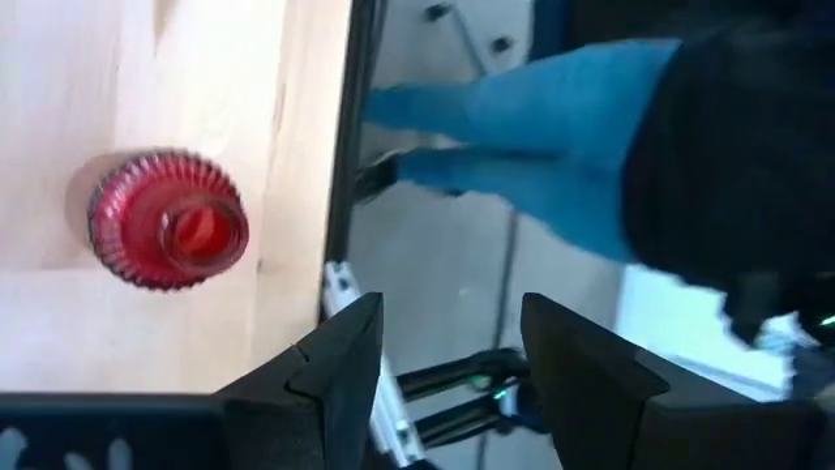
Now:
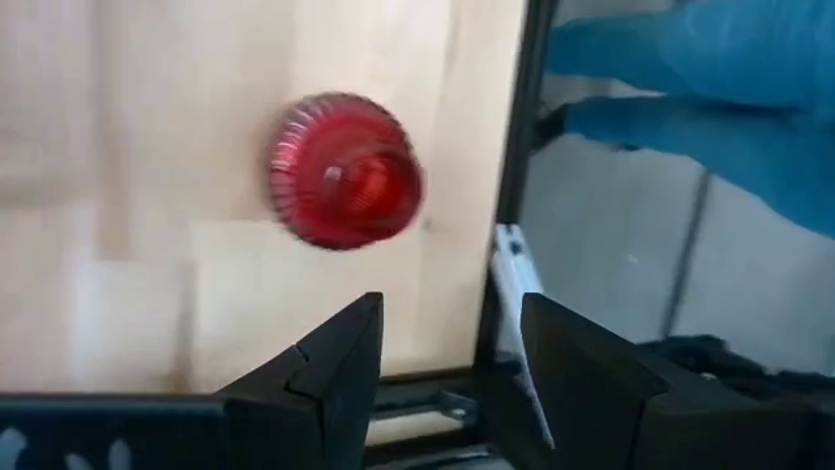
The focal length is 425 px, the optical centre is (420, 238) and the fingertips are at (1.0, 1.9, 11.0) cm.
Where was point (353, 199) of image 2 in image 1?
[183, 242]
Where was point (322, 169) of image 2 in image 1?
[153, 216]
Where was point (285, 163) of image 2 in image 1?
[108, 211]
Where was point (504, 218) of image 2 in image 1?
[332, 256]
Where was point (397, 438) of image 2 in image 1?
out of view
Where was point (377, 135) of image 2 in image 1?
[207, 186]
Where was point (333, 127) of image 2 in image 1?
[164, 181]
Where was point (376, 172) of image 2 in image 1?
[206, 219]
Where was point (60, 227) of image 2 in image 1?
out of view
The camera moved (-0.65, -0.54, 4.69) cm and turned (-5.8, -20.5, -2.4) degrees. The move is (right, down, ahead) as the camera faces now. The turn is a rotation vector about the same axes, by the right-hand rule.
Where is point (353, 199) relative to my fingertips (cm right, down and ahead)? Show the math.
Same point in image 1: (183, 242)
Lens distortion: small
Without the rotation = (183, 242) rotated by (5.8, 20.5, 2.4) degrees = (356, 195)
Disparity in y = 195 - 199 = -4 px, too small to triangulate
Estimated depth: about 13.0 cm
Right of the camera = (x - centre x) * depth / focal length = (353 - 420) * 13.0 / 425 = -2.0 cm
Down from the camera = (y - centre y) * depth / focal length = (199 - 238) * 13.0 / 425 = -1.2 cm
From the fingertips = (right, down, depth) - fingertips = (-2.0, -1.2, 13.0) - (1.0, 1.9, 11.0) = (-3.0, -3.1, 2.0) cm
Between the fingers? no
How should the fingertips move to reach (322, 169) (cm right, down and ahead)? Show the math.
Same point in image 1: (153, 216)
Lens distortion: small, but there's too little parallax to triangulate reliably
Estimated depth: about 13.6 cm
Right of the camera = (x - centre x) * depth / focal length = (322 - 420) * 13.6 / 425 = -3.1 cm
Down from the camera = (y - centre y) * depth / focal length = (169 - 238) * 13.6 / 425 = -2.2 cm
From the fingertips = (right, down, depth) - fingertips = (-3.1, -2.2, 13.6) - (1.0, 1.9, 11.0) = (-4.1, -4.1, 2.6) cm
Between the fingers? no
